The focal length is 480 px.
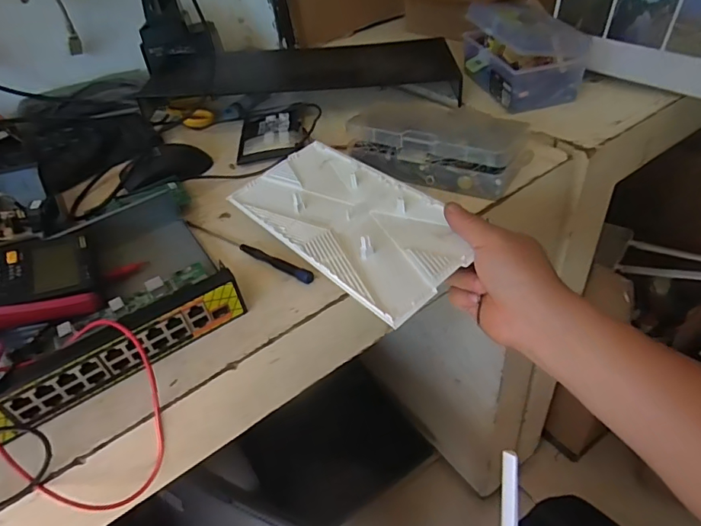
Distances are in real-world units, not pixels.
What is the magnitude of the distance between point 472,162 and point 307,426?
0.816 m

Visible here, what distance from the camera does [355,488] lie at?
1063mm

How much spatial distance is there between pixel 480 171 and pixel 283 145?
0.249 metres

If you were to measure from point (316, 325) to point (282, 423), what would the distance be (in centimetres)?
76.0

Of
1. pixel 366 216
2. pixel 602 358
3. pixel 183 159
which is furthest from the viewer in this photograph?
pixel 183 159

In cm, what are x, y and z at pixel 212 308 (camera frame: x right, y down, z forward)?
(-11.1, 3.6, 38.2)

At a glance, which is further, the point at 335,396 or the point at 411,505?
the point at 335,396

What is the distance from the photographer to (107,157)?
1.977ft

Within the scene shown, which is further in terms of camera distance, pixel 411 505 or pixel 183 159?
pixel 411 505

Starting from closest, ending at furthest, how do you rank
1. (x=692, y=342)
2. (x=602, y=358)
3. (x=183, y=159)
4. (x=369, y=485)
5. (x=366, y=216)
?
1. (x=602, y=358)
2. (x=366, y=216)
3. (x=183, y=159)
4. (x=692, y=342)
5. (x=369, y=485)

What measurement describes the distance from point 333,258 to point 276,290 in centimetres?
5.8

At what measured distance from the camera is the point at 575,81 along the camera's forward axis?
1.920ft

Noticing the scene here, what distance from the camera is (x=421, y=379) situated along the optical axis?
0.941 m

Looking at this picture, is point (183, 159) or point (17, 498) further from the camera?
point (183, 159)

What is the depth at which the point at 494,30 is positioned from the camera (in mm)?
601

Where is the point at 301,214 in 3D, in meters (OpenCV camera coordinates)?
(-0.048, -0.047, 0.467)

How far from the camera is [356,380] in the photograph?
1116 mm

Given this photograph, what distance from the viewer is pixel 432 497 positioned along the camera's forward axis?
985 millimetres

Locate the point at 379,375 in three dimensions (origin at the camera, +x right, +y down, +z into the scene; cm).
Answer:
(6.7, 25.8, 109.7)

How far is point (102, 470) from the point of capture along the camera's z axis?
34.1 centimetres

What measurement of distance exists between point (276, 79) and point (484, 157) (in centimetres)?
43.4

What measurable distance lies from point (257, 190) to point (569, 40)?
1.350 ft

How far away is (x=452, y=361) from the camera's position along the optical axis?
83.7 cm
